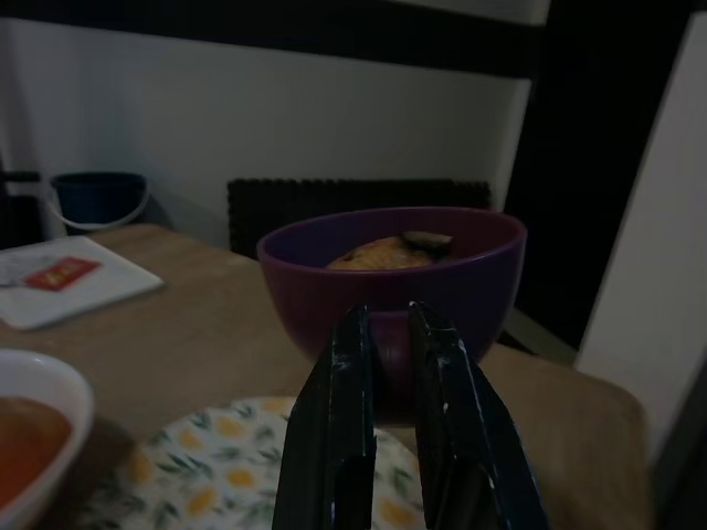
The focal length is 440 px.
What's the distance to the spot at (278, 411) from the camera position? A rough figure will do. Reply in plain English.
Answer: The camera sees the spot at (278, 411) at a depth of 0.28 metres.
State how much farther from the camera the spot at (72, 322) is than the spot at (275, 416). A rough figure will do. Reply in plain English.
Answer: The offset in depth of the spot at (72, 322) relative to the spot at (275, 416) is 0.12 metres.
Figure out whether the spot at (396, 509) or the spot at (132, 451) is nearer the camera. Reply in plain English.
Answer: Weighing the spot at (132, 451) against the spot at (396, 509) for camera distance, the nearer is the spot at (396, 509).
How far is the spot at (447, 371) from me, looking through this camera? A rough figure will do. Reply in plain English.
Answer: Along the camera's viewing axis, the spot at (447, 371) is 0.08 metres out.
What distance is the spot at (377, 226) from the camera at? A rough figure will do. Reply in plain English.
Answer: The spot at (377, 226) is at a depth of 0.22 metres.
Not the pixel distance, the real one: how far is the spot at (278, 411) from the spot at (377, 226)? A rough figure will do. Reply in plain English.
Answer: Measured point to point, the spot at (278, 411) and the spot at (377, 226) are 0.14 metres apart.
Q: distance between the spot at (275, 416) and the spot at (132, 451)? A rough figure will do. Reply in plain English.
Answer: distance from the spot at (275, 416) to the spot at (132, 451) is roughly 0.08 metres
